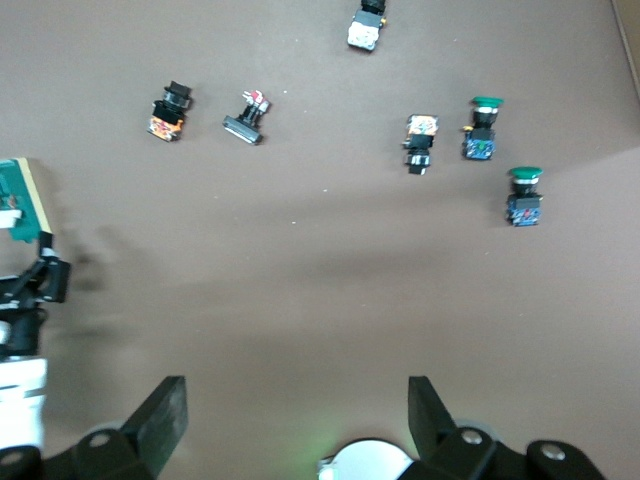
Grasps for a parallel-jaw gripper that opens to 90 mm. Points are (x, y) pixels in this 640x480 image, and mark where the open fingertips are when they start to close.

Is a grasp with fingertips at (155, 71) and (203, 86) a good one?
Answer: No

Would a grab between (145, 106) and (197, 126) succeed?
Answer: Yes

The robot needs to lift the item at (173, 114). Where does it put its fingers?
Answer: [[150, 102], [197, 117]]

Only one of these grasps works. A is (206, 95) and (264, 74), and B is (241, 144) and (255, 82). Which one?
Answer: B

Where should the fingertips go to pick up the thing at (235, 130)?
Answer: [[222, 129], [277, 103]]

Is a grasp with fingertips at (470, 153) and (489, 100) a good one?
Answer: No

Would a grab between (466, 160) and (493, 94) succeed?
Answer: Yes

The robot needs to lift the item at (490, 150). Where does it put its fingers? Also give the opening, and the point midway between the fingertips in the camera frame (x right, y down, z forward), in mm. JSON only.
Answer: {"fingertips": [[459, 126], [499, 130]], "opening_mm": 54, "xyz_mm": [212, -153, 520]}

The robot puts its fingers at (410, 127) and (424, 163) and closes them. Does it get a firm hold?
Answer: No

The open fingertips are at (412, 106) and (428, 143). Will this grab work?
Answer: No

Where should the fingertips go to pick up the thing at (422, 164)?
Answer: [[397, 144], [437, 146]]

